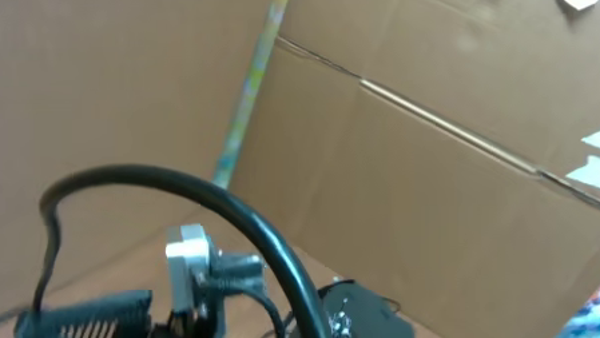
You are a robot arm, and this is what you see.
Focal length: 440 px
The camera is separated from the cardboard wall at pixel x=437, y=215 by nine hundred five millimetres.
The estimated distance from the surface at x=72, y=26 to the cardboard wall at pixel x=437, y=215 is seven hundred twenty-three millimetres.
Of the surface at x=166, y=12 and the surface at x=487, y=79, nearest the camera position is the surface at x=166, y=12.
